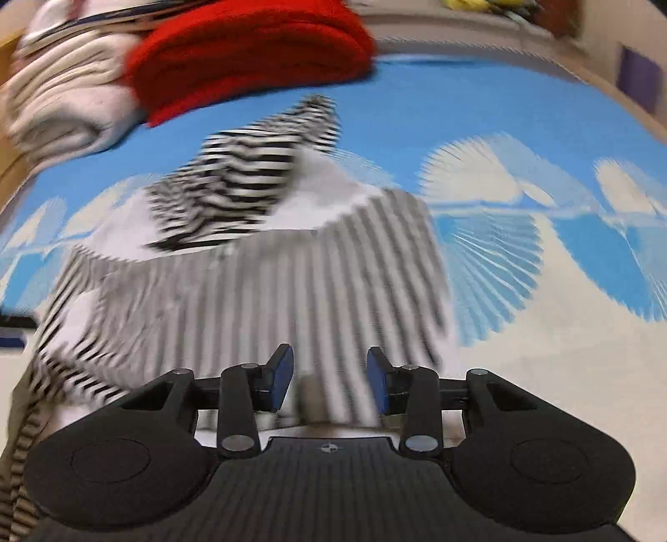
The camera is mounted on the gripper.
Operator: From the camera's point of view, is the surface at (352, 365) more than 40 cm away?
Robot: no
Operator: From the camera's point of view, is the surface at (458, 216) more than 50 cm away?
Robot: no
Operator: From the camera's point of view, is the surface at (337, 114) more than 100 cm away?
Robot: no
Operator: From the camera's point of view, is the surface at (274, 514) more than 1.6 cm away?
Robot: yes
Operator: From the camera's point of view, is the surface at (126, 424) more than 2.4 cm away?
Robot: yes
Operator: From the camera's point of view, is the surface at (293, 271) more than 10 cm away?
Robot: yes
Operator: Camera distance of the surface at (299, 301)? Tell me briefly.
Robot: Looking through the camera, the surface at (299, 301) is about 25.6 cm away.
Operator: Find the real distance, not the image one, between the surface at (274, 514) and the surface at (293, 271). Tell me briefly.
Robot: Between the surface at (274, 514) and the surface at (293, 271), the distance is 24.3 cm.
